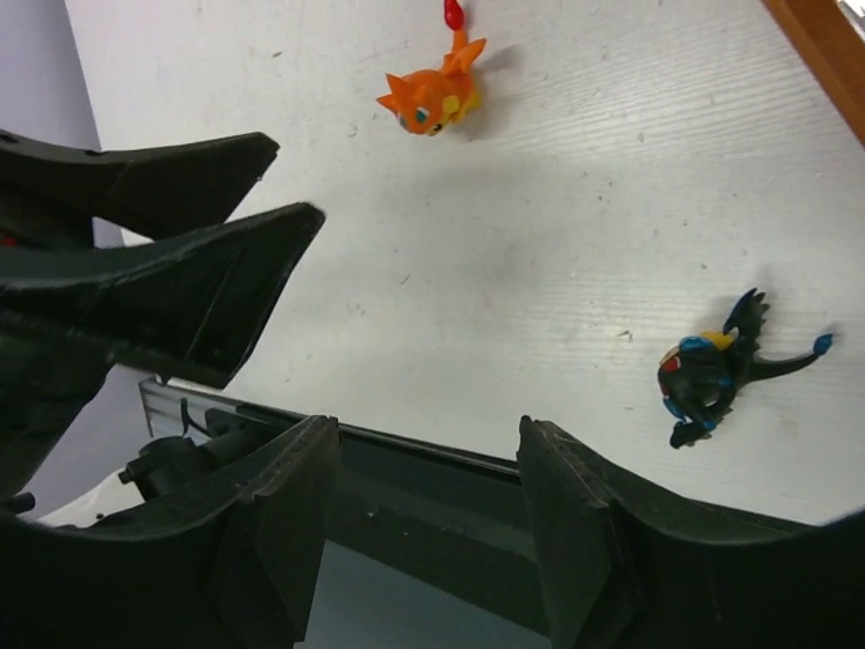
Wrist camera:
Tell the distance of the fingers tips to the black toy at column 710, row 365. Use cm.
~18.3 cm

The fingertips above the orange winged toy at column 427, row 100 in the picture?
no

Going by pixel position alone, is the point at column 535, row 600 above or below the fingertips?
below

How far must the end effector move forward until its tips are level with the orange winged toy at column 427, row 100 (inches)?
~8.9 in

